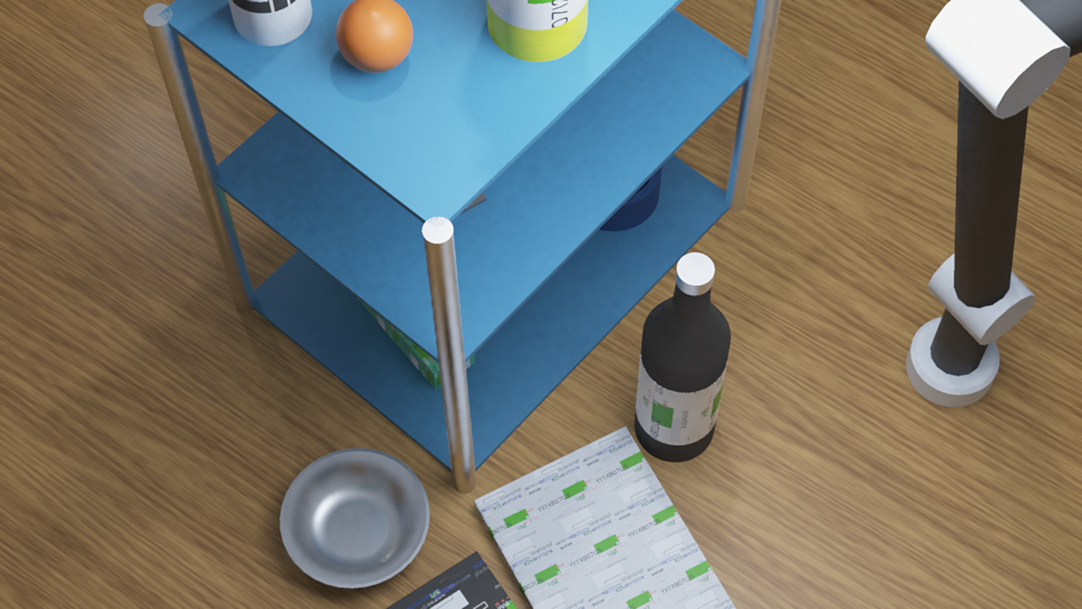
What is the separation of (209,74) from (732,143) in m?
0.552

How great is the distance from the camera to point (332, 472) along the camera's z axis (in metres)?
1.723

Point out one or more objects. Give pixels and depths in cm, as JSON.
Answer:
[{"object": "bottle", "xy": [682, 367], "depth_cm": 157.8}]

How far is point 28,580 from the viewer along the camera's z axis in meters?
1.695

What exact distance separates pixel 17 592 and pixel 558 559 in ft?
1.610

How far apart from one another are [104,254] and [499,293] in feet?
1.625

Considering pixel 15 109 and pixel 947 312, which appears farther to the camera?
pixel 15 109

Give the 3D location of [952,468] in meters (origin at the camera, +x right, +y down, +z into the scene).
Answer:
(0.384, 0.153, 1.742)

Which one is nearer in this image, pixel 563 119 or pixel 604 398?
pixel 563 119

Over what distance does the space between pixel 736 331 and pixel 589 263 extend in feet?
0.523

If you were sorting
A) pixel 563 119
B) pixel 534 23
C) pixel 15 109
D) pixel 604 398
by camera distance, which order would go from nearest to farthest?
1. pixel 534 23
2. pixel 563 119
3. pixel 604 398
4. pixel 15 109

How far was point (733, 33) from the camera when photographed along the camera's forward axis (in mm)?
1981

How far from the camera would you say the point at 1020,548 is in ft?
5.589

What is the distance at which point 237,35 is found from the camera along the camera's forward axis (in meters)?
1.414

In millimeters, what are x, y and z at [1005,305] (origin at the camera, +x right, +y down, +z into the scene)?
(401, 1, 1614)

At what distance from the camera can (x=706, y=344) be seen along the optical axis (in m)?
1.566

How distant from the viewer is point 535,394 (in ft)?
5.818

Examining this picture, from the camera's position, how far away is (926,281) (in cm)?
183.7
